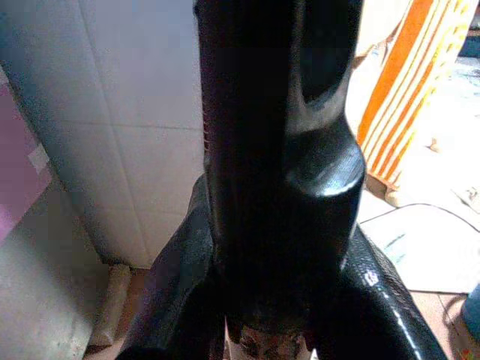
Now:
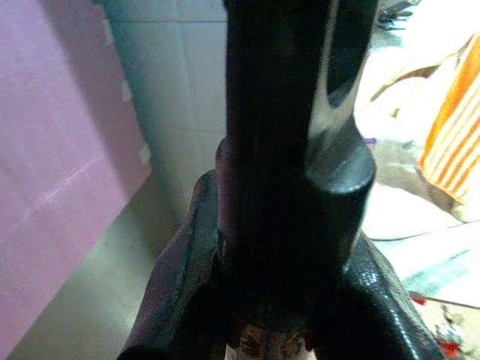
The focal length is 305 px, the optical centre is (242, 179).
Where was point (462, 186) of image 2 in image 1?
[394, 173]
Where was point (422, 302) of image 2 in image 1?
hidden
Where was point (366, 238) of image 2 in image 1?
on the gripper
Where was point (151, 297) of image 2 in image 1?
on the gripper
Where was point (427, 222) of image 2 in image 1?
[365, 210]
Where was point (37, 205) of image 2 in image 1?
out of view
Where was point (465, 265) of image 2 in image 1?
[402, 250]
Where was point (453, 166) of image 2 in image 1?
[385, 153]
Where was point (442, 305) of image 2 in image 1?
hidden
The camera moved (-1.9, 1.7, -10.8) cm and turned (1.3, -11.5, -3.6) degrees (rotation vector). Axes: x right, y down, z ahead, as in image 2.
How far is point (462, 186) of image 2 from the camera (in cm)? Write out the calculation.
In image 1: (394, 173)
Lens distortion: small
Corrected for the turn = (394, 173) rotated by (-1.3, 11.5, 3.6) degrees = (480, 193)
Disparity in x = 480 − 462 = 18 px
Pixels from centre = 480 − 242 = 238 px
Depth = (focal length × move right − pixels from centre × move ahead) / disparity = (305 × (-1.9) − 238 × (-10.8)) / 18 = (-579.5 − (-2570.4)) / 18 = 1990.9 / 18 = 110.6 cm
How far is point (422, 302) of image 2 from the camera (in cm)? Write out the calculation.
In image 1: hidden, so can't triangulate
Depth by eye ≈ 90.2 cm
